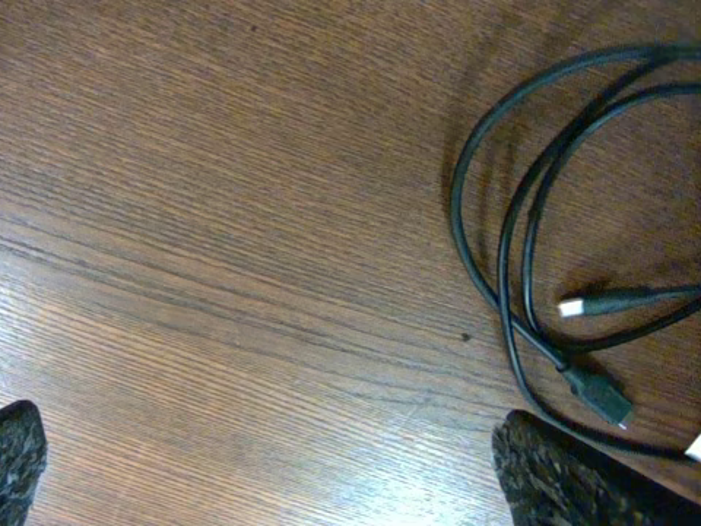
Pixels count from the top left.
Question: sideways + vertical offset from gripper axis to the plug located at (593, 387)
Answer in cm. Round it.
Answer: right: 12 centimeters and down: 5 centimeters

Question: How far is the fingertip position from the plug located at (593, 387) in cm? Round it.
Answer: 15 centimeters

